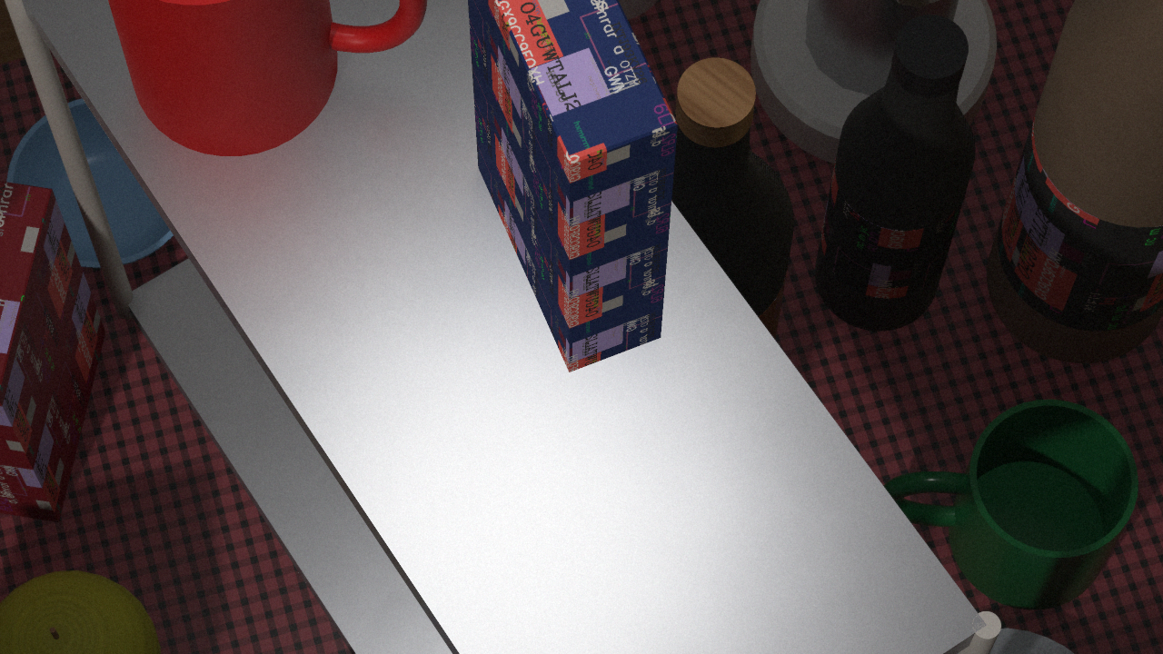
the mug at column 1037, row 499 minus the point at column 637, row 167 depth	447 millimeters.
distance camera to the box at column 577, row 165	896 millimeters.
the bottle at column 899, row 184/the point at column 1059, row 6 closer to camera	The bottle at column 899, row 184.
closer to viewer the point at column 710, row 354 vs the point at column 1128, row 302	The point at column 710, row 354.
